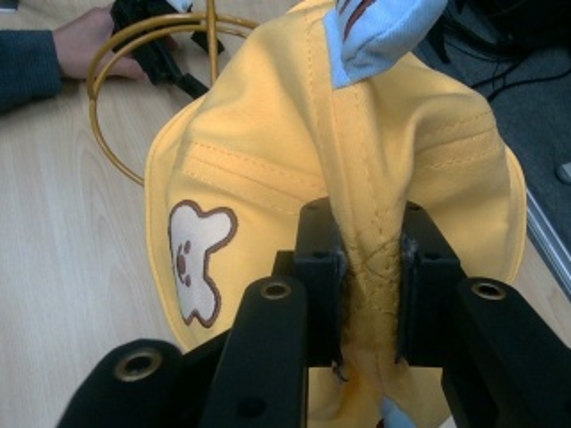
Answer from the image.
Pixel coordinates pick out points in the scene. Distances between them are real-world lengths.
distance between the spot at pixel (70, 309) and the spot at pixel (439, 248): 0.40 m
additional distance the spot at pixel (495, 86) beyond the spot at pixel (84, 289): 1.03 m
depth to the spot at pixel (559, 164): 1.30 m
